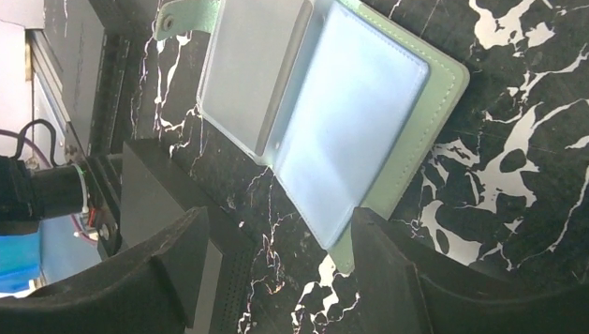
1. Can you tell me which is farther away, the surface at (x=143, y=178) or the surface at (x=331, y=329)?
the surface at (x=143, y=178)
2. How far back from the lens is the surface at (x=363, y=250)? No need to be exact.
about 12cm
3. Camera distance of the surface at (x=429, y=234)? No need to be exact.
about 17cm
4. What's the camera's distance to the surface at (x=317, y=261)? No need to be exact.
about 22cm
